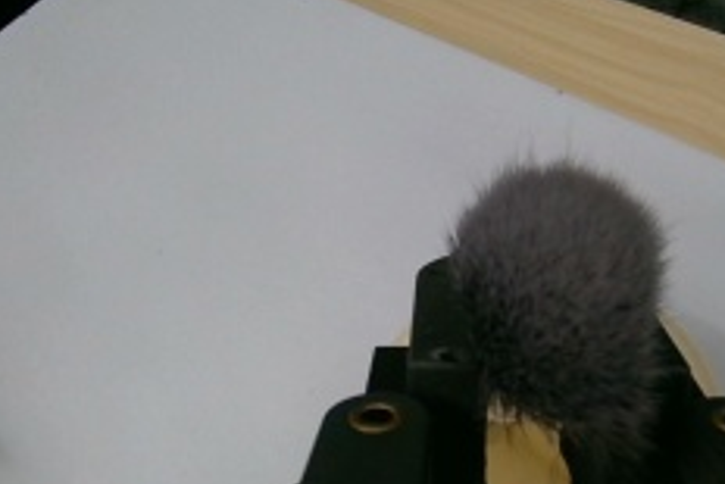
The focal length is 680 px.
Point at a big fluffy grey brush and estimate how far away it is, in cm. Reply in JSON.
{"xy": [598, 266], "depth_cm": 8.3}
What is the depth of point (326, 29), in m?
0.432
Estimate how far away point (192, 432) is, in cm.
30.9
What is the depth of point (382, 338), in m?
0.313
